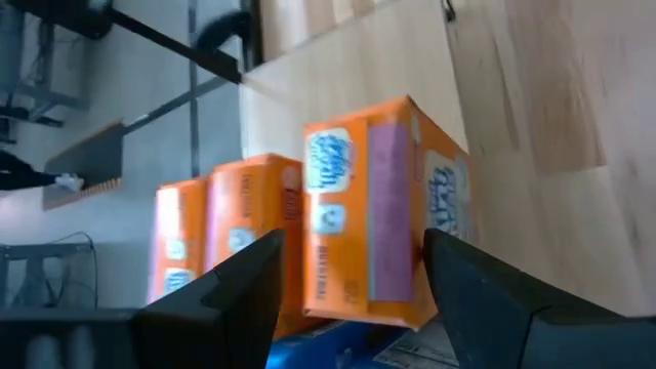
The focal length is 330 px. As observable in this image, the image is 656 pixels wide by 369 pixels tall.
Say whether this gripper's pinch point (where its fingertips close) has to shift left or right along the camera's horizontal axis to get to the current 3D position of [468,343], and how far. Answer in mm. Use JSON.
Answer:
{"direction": "right", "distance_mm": 23}

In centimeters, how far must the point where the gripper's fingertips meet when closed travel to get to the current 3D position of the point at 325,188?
2.2

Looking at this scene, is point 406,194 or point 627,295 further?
point 627,295

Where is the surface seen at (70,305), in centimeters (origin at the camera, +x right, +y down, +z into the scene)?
(-202.6, 92.7, 255.7)

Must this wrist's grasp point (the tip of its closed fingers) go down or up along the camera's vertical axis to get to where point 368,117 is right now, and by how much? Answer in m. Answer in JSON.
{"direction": "up", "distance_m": 0.041}

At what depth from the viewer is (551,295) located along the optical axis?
0.209ft

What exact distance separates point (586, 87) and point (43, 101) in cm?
373.3

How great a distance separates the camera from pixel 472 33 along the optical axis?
257mm

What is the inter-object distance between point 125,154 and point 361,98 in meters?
2.61

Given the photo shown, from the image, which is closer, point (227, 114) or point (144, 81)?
point (227, 114)

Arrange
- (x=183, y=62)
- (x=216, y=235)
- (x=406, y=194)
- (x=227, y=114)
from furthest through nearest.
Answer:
(x=183, y=62) → (x=227, y=114) → (x=216, y=235) → (x=406, y=194)

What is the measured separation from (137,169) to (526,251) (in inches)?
98.47

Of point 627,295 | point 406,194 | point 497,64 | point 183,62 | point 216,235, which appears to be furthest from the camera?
point 183,62

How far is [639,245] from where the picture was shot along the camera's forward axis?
0.19 m

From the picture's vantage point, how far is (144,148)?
88.35 inches

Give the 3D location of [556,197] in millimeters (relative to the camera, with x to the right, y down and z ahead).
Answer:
(148, 7, 215)

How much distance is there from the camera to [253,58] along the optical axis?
0.38 m

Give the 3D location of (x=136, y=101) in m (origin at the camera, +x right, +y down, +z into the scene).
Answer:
(-1.389, -0.613, 2.366)

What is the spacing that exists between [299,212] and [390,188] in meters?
0.05

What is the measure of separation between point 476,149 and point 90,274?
297.6cm

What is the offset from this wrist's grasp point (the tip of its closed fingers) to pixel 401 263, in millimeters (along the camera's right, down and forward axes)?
(11, 3, -13)

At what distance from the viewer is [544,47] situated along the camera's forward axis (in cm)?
22.8

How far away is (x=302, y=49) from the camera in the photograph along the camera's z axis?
294mm

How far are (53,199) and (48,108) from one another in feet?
2.72

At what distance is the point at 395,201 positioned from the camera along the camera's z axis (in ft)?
0.33

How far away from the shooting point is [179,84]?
6.807 feet

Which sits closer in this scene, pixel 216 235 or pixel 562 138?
pixel 216 235
